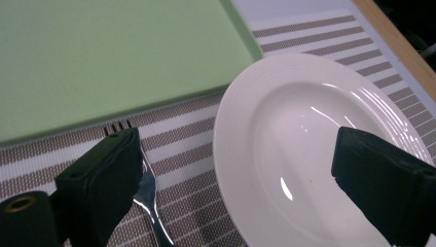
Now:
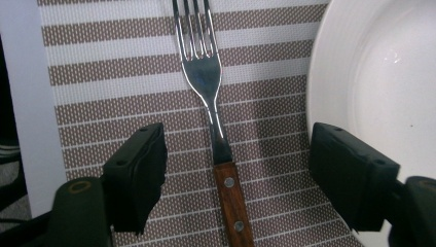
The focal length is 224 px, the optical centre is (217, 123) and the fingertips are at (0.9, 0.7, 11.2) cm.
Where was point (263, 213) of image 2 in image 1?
out of view
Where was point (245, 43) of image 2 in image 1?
[170, 154]
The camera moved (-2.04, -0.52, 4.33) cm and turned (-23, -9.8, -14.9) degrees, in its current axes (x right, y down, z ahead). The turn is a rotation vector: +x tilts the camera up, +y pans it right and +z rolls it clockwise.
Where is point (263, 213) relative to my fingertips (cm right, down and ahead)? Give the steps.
Match in image 1: out of view, so can't triangulate
Depth ≈ 14.3 cm
Right of the camera = (x - centre x) · depth / focal length = (263 - 217) · 14.3 / 224 = 2.9 cm
Down from the camera = (y - centre y) · depth / focal length = (213 - 123) · 14.3 / 224 = 5.7 cm
From the fingertips = (right, down, depth) - fingertips = (2.9, 5.7, 14.3) - (0.9, 0.7, 11.2) = (2.0, 5.0, 3.1) cm
If I closed now, would that point be between the fingertips? no
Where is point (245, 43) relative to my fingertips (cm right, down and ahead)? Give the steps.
Match in image 1: (170, 154)
Lens distortion: small
Without the rotation = (170, 154) rotated by (23, 9.8, 14.9) degrees = (214, 55)
Disparity in x = 214 - 245 = -31 px
Pixels from centre = 214 - 217 = -3 px
Depth = (focal length · move right - pixels from centre · move ahead) / disparity = (224 · (-2.04) - (-3) · 4.33) / (-31) = (-456.96 - (-12.99)) / (-31) = -443.97 / (-31) = 14.3 cm
Right of the camera = (x - centre x) · depth / focal length = (245 - 217) · 14.3 / 224 = 1.8 cm
Down from the camera = (y - centre y) · depth / focal length = (43 - 123) · 14.3 / 224 = -5.1 cm
From the fingertips = (right, down, depth) - fingertips = (1.8, -5.1, 14.3) - (0.9, 0.7, 11.2) = (0.9, -5.8, 3.1) cm
If I closed now, would that point be between the fingertips? no
